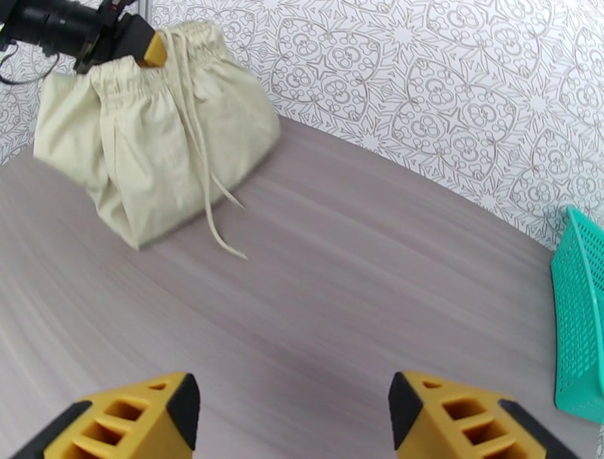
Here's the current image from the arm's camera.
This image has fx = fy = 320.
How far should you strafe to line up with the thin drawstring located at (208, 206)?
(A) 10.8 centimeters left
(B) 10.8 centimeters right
(A) 10.8 centimeters left
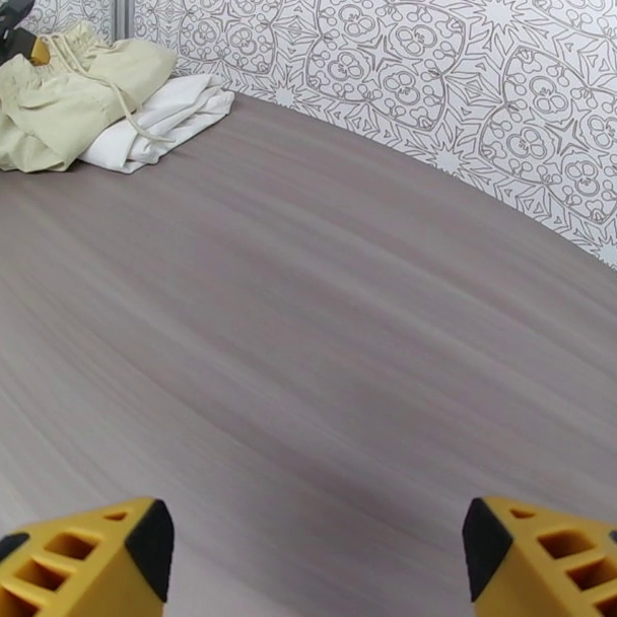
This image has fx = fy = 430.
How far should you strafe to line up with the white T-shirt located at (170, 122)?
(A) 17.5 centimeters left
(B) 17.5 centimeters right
(A) 17.5 centimeters left
